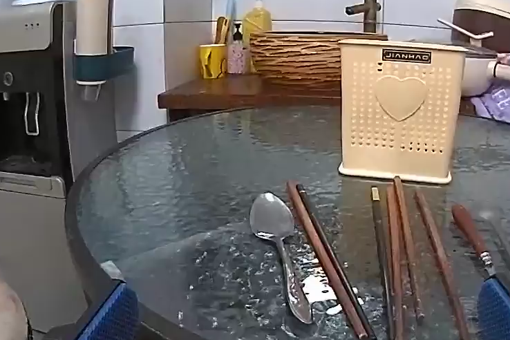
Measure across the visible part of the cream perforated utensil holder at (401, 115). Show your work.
Physical size ≈ 13.0 cm
Edge pixels: (342, 106), (457, 115)
Size in pixels = √((457 - 342)² + (115 - 106)²) = 115 px
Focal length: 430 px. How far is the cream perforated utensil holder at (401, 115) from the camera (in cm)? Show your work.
Depth = focal length · physical size / size in pixels = 430 · 13.0 / 115 = 48.6 cm
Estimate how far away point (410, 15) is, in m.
1.352
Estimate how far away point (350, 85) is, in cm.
46.3
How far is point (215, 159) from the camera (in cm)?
55.0
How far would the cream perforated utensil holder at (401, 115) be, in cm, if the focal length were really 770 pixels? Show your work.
Depth = focal length · physical size / size in pixels = 770 · 13.0 / 115 = 87.0 cm
